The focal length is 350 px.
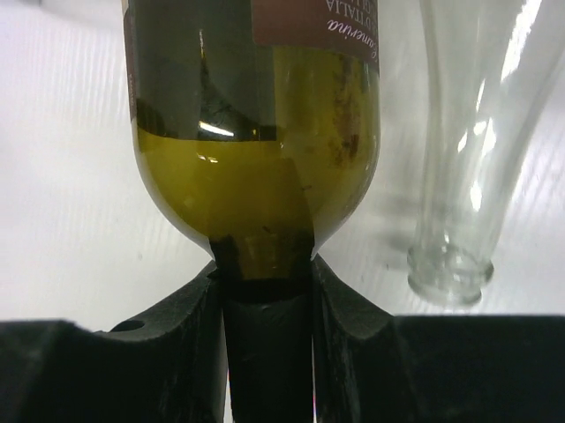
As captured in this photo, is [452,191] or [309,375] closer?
[309,375]

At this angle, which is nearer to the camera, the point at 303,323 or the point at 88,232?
the point at 303,323

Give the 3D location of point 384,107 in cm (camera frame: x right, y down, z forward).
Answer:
(4.7, -5.0, 16.3)

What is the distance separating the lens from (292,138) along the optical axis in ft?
0.282

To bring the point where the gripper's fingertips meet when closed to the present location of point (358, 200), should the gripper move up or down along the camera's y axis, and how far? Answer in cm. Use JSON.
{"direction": "up", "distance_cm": 2.4}

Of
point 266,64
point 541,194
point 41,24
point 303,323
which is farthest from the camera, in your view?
point 41,24

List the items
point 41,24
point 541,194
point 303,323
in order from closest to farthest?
1. point 303,323
2. point 541,194
3. point 41,24

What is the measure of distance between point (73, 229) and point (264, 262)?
6.49 inches

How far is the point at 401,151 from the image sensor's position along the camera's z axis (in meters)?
0.165

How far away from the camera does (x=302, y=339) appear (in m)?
0.107

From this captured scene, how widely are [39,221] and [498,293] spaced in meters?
0.262

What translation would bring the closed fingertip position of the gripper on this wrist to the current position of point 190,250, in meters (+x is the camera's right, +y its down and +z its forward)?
(-0.047, 0.001, 0.046)

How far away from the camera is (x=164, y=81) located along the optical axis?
0.086 meters

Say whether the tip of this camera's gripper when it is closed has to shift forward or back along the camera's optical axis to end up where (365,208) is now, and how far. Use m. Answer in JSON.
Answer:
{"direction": "forward", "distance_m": 0.023}

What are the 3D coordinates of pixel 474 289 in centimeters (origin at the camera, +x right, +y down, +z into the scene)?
(9.3, 3.7, 16.8)

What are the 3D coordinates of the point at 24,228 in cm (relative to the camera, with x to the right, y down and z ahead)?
(-16.5, 1.0, 21.6)

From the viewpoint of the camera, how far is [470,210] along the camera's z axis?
16.2 cm

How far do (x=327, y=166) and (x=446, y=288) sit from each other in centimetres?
11.6

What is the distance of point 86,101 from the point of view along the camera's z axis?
19.4 centimetres

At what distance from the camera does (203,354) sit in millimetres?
91

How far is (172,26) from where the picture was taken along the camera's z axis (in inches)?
3.24

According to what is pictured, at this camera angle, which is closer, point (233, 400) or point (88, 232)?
point (233, 400)

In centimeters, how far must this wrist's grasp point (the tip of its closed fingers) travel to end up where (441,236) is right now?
8.4

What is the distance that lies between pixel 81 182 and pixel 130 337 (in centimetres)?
17.4

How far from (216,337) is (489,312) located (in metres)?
0.137

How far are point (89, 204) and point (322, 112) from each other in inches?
6.75

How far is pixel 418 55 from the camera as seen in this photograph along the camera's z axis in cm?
15.7
